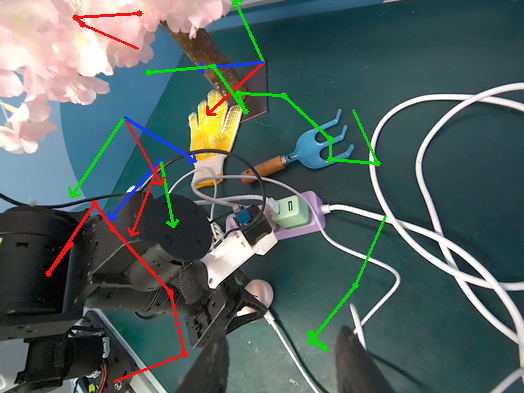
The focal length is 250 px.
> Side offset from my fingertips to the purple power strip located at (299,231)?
Right by 3.0 centimeters.
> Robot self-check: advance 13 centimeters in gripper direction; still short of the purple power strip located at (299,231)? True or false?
True.
